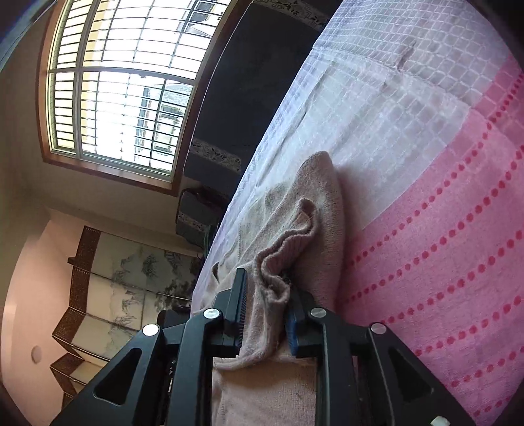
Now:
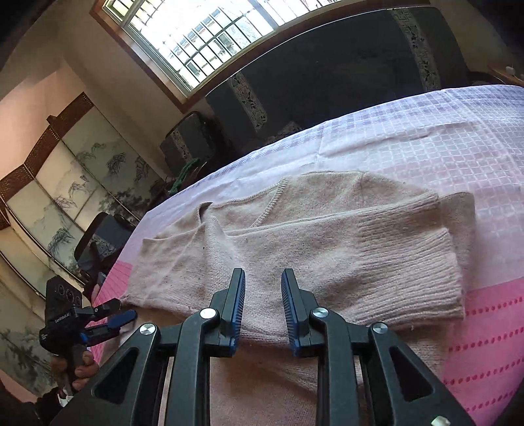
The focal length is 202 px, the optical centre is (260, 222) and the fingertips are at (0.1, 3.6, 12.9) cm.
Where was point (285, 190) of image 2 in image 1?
[241, 231]
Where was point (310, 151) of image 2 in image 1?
[252, 185]
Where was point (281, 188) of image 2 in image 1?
[239, 231]
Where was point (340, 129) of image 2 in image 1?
[261, 153]
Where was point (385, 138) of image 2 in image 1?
[282, 141]
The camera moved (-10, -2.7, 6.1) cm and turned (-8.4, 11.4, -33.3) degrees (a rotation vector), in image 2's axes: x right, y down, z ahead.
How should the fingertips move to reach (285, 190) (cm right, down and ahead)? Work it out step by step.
In image 1: (241, 231)
Lens distortion: small
With the camera's turn undone = (241, 231) rotated by (8.4, -11.4, 33.3) degrees = (208, 178)
Parallax in x = 208 - 285 = -77 px
Pixels from centre = 208 - 260 = -52 px
Depth = (focal length × move right - pixels from centre × move ahead) / parallax = (202 × (-10) - (-52) × 6.1) / (-77) = (-2020 - (-317.2)) / (-77) = -1702.8 / (-77) = 22.1 cm
Right of the camera = (x - centre x) × depth / focal length = (285 - 260) × 22.1 / 202 = 2.7 cm
Down from the camera = (y - centre y) × depth / focal length = (190 - 222) × 22.1 / 202 = -3.5 cm
Offset = (right, down, depth) - fingertips = (2.7, -3.5, 22.1) - (0.1, 3.6, 12.9) = (2.6, -7.1, 9.2) cm
Between the fingers? no
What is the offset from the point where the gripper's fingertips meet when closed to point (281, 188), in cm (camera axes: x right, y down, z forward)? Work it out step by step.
In image 1: (239, 231)
Lens distortion: small
With the camera's turn undone = (239, 231) rotated by (8.4, -11.4, 33.3) degrees = (206, 177)
Parallax in x = 206 - 281 = -75 px
Pixels from centre = 206 - 260 = -54 px
Depth = (focal length × move right - pixels from centre × move ahead) / parallax = (202 × (-10) - (-54) × 6.1) / (-75) = (-2020 - (-329.4)) / (-75) = -1690.6 / (-75) = 22.5 cm
Right of the camera = (x - centre x) × depth / focal length = (281 - 260) × 22.5 / 202 = 2.3 cm
Down from the camera = (y - centre y) × depth / focal length = (188 - 222) × 22.5 / 202 = -3.8 cm
Offset = (right, down, depth) - fingertips = (2.3, -3.8, 22.5) - (0.1, 3.6, 12.9) = (2.2, -7.4, 9.6) cm
Between the fingers? no
